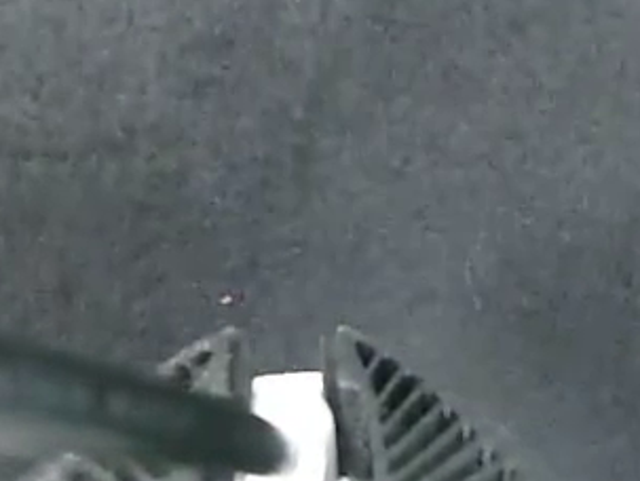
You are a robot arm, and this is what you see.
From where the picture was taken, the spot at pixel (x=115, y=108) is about 0.199 m away.
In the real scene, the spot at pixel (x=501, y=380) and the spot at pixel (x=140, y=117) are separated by 0.090 m, point to point.
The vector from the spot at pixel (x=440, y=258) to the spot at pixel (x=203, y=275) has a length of 0.047 m.
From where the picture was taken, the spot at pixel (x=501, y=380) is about 0.186 m away.
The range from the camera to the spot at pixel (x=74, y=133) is 0.199 m.
